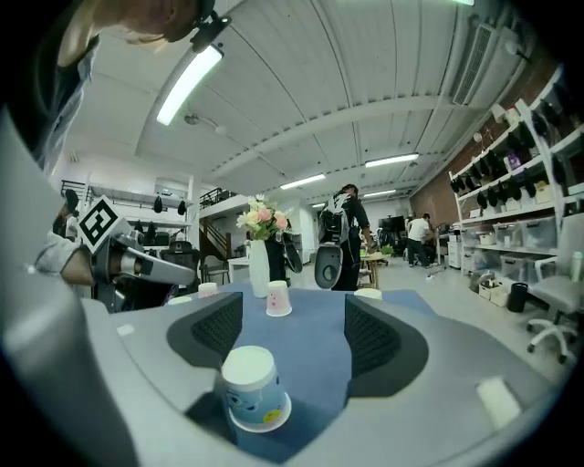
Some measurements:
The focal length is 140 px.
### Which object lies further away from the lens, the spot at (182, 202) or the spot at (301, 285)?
The spot at (301, 285).

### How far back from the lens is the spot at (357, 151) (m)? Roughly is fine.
2.8 metres.

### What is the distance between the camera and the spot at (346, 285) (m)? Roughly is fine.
1.4 metres.

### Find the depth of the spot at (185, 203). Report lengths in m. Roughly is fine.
2.2 metres.

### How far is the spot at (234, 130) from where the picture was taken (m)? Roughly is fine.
2.0 metres.

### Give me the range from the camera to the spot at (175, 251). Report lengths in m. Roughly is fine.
1.4 metres.

